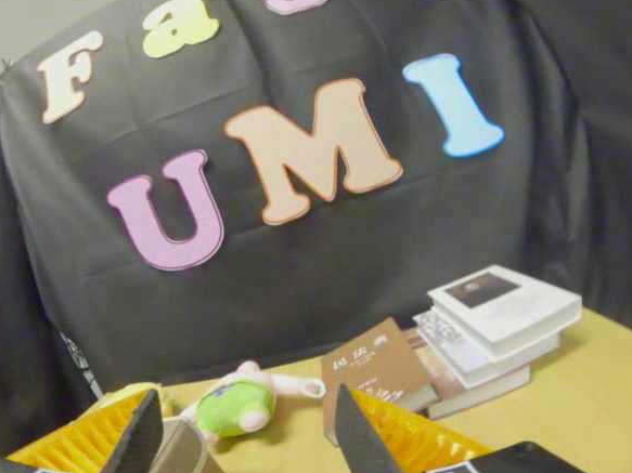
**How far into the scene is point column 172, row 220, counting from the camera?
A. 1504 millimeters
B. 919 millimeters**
B

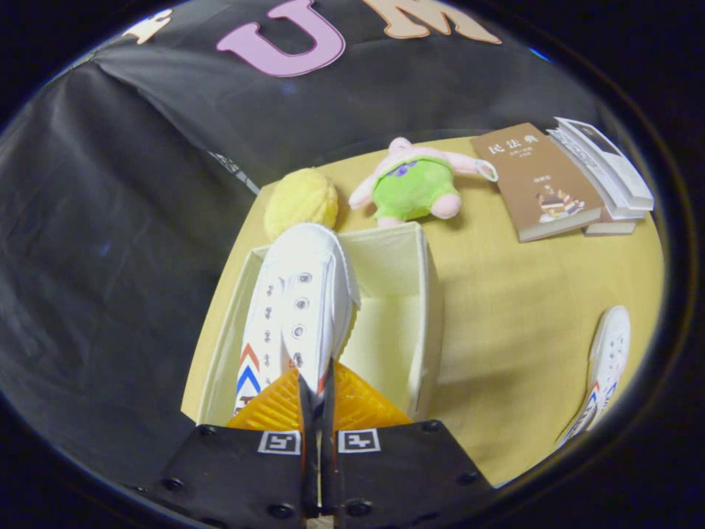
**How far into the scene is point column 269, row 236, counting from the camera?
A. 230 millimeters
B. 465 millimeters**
B

